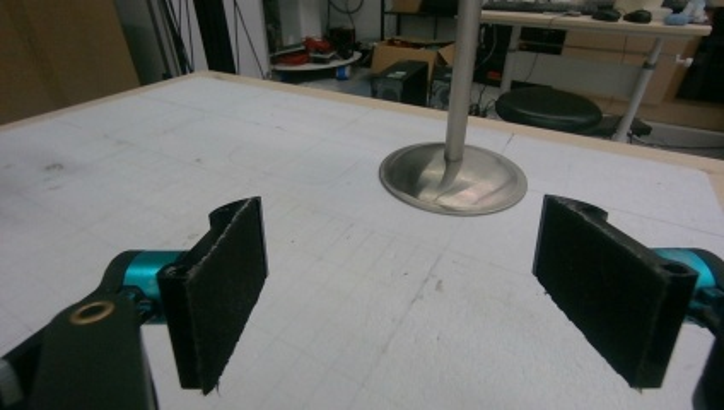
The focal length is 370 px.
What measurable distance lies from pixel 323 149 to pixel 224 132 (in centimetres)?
14.5

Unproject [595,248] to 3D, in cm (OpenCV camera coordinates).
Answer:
(4.9, 0.9, 7.8)

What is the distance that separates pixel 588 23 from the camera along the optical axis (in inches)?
50.26

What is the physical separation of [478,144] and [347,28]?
3441 millimetres

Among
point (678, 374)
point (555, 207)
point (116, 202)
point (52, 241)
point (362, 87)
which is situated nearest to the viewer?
point (555, 207)

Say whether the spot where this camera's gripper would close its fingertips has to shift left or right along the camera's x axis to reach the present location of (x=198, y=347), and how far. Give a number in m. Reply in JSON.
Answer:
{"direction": "left", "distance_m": 0.038}

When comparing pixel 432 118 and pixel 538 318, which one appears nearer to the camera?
pixel 538 318

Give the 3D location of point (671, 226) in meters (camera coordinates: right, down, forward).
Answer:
(0.257, 0.018, 0.305)

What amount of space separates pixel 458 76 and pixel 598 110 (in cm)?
101.3

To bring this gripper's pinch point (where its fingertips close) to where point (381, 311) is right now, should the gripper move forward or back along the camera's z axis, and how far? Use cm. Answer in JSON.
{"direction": "forward", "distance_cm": 12.4}

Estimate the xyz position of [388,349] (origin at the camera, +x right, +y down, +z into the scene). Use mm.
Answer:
(15, 84, 214)

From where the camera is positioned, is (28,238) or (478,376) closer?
(478,376)

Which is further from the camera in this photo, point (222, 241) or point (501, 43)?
point (501, 43)

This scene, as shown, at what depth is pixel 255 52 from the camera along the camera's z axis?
2515mm

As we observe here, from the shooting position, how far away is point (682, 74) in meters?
1.819

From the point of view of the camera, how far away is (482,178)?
0.358 meters

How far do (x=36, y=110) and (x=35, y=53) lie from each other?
23.5 cm

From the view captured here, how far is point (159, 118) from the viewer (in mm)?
532

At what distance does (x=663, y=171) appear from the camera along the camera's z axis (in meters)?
0.384

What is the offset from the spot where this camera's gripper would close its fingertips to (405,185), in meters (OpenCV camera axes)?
(0.033, -0.025, 0.246)

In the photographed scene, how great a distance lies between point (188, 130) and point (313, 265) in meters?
0.328

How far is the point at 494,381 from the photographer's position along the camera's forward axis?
0.644 feet

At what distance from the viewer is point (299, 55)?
305.5 centimetres

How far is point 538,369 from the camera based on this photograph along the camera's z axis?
0.202m

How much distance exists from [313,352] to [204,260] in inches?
6.38

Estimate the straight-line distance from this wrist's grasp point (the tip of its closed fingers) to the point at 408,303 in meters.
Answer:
0.143

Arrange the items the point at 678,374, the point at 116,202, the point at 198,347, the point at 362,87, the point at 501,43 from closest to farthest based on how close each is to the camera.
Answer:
the point at 198,347 → the point at 678,374 → the point at 116,202 → the point at 501,43 → the point at 362,87
